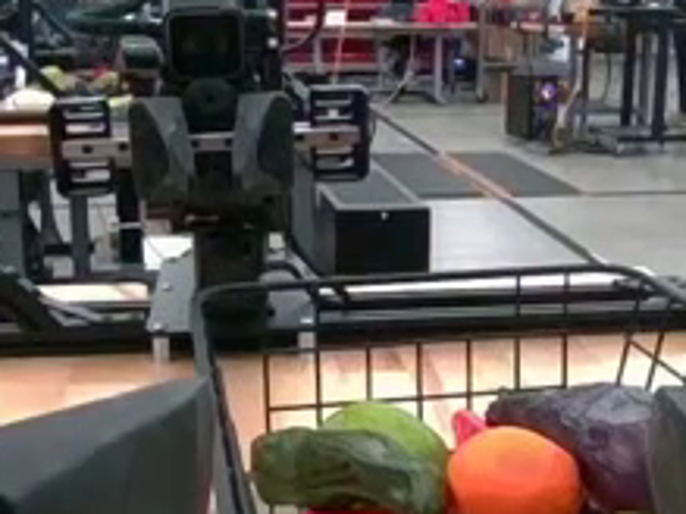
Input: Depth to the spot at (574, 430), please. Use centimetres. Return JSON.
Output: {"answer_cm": 33.9}
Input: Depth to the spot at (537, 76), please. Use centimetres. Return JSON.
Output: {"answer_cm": 583.8}
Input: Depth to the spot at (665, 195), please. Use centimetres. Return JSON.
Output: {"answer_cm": 539.9}
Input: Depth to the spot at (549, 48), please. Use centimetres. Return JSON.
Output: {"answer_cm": 587.9}
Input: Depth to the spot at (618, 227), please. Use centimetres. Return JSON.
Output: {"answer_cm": 492.0}
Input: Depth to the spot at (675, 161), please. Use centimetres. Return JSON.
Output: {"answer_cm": 567.8}
